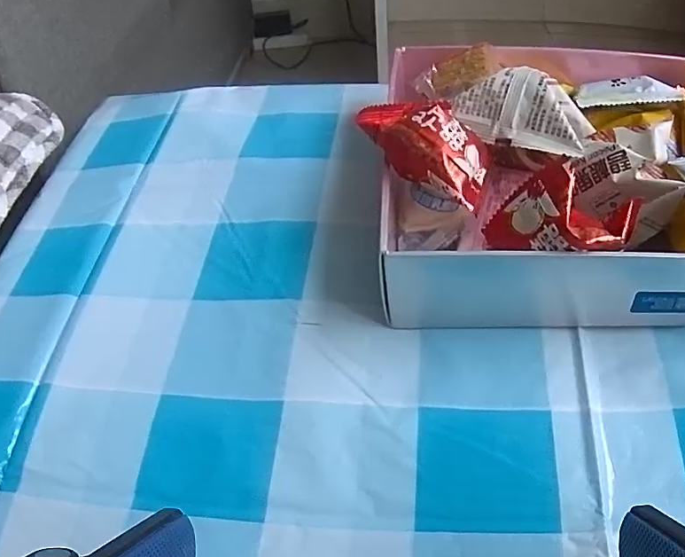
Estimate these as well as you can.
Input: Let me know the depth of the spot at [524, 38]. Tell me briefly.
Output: The camera is separated from the spot at [524, 38] by 120.8 cm.
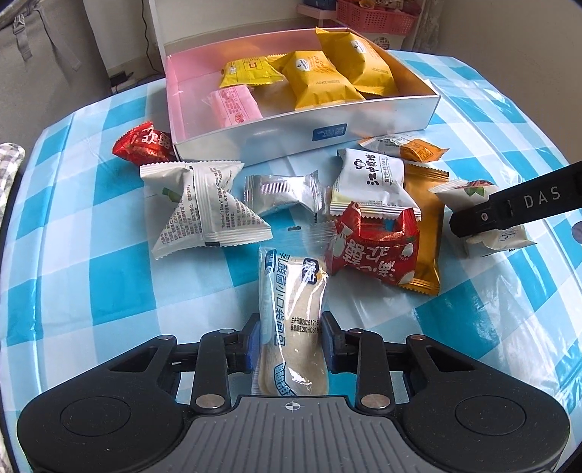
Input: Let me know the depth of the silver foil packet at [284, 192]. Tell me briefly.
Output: The camera is separated from the silver foil packet at [284, 192] by 20.2 cm.
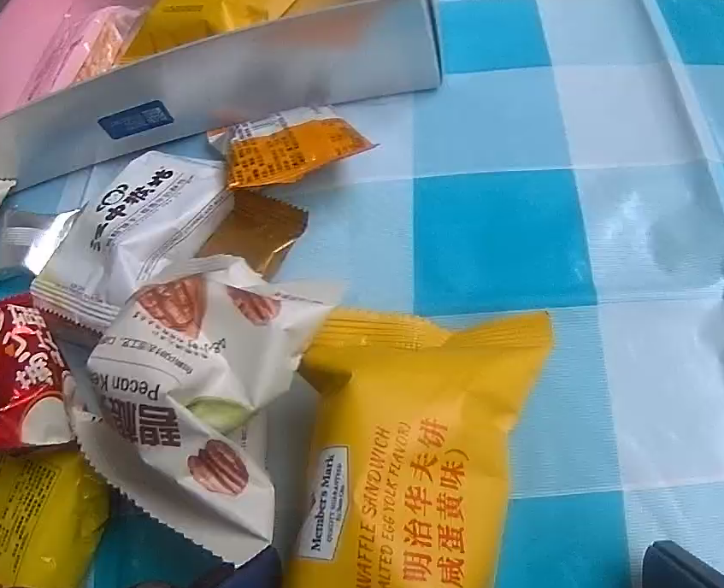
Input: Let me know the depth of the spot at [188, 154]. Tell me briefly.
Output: The camera is separated from the spot at [188, 154] by 25.8 cm.
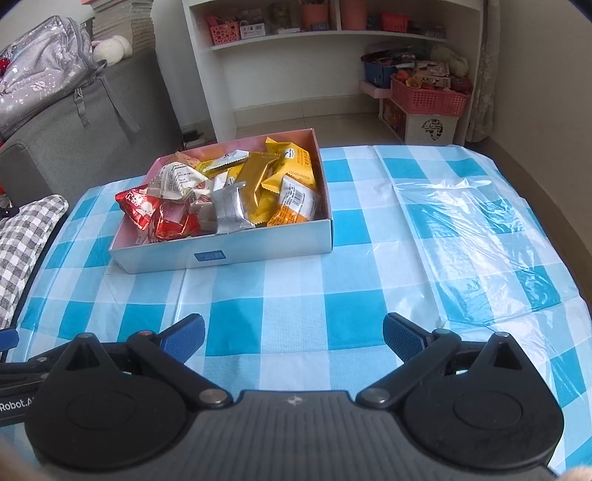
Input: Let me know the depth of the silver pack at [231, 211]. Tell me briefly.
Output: The camera is separated from the silver pack at [231, 211] by 25.2 cm.
